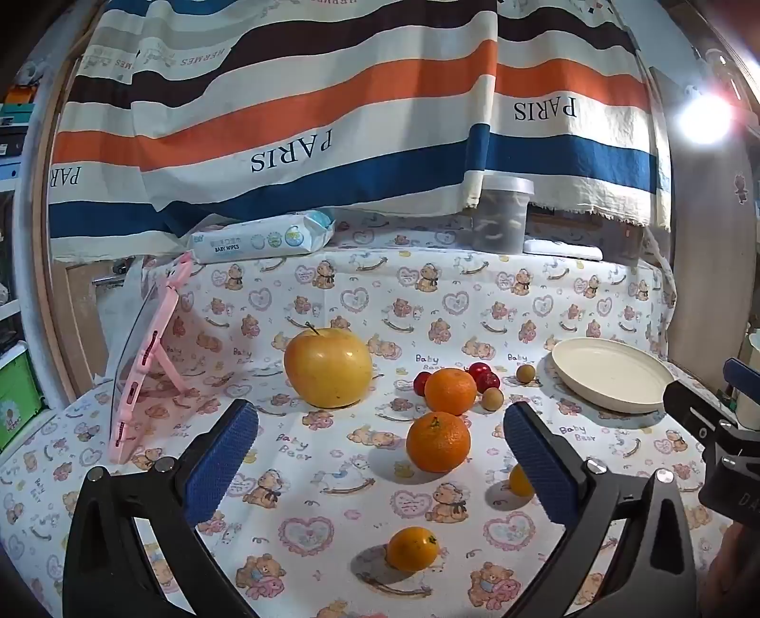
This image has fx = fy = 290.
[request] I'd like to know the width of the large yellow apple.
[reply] Approximately 0.086 m.
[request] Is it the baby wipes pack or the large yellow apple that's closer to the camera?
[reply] The large yellow apple.
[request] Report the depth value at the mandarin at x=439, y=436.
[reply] Approximately 0.194 m.
